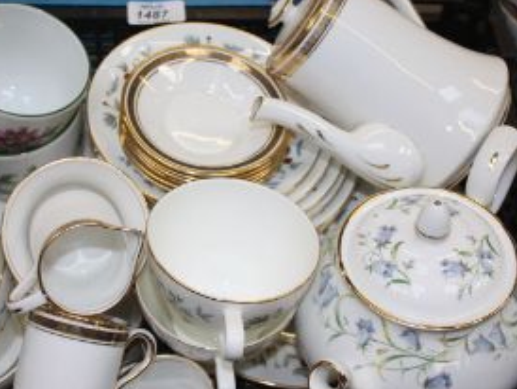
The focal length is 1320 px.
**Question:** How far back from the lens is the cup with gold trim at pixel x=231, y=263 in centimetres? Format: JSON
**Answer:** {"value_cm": 80.1}

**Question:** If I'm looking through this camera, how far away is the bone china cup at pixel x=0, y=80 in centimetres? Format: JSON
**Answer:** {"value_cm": 89.9}

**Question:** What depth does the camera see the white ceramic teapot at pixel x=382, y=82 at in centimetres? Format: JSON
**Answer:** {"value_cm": 79.8}

